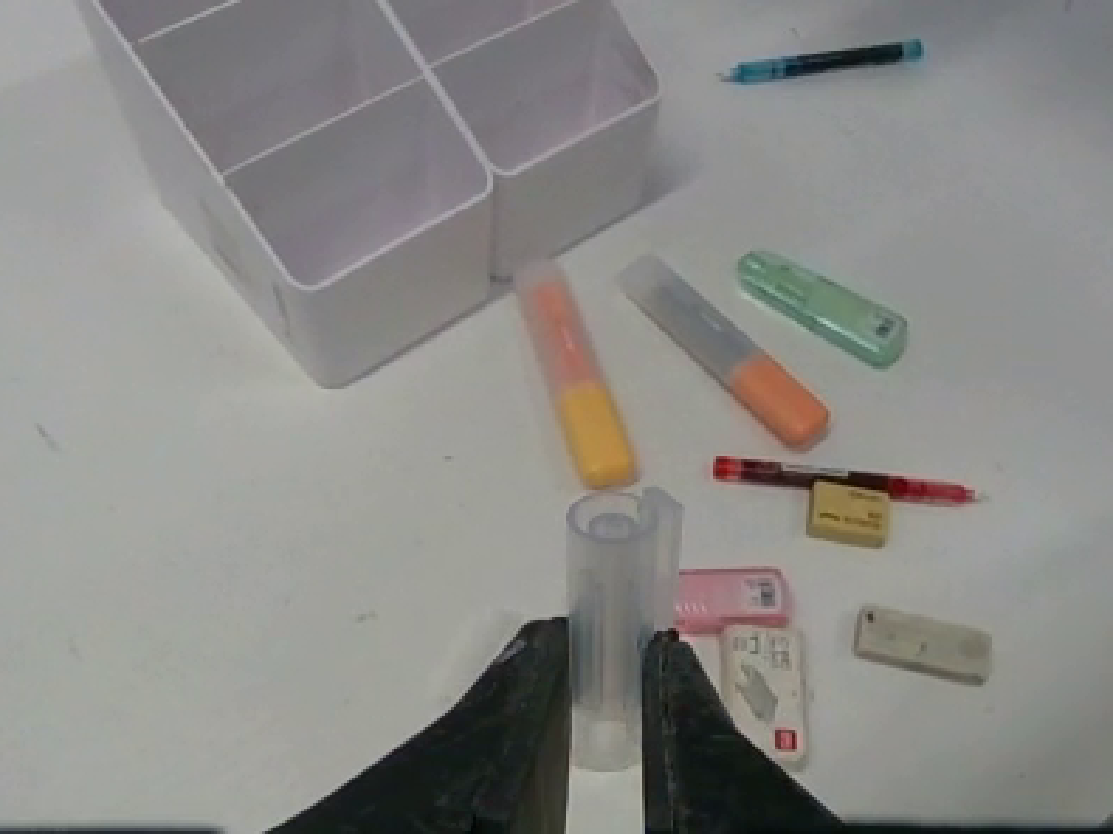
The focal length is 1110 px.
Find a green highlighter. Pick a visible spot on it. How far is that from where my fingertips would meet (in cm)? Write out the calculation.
Where the fingertips would meet: at (605, 658), depth ≈ 14.9 cm
Green highlighter: at (804, 297), depth ≈ 51.4 cm
Ahead = object depth − fingertip depth = 51.4 − 14.9 = 36.5 cm
Right of the fingertips ≈ 7.7 cm
Down from the fingertips ≈ -12.7 cm
Straight-line distance = √(ahead² + right² + down²) = √(36.5² + 7.7² + (-12.7)²) = 39.4 cm
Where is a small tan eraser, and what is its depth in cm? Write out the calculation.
Pixel: (841, 511)
Edge pixels: (808, 506), (888, 522)
Size in the image = √((888 − 808)² + (522 − 506)²) = 82 px
Real size ≈ 3.5 cm
Depth = focal length × real size / size in the image = 1110 × 3.5 / 82 = 47.4 cm
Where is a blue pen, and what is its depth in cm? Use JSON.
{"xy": [905, 52], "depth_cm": 61.1}
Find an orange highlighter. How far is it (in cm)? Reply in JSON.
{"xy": [773, 395], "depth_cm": 48.0}
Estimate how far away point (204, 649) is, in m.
0.41
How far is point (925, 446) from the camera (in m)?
0.50
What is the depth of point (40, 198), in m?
0.50
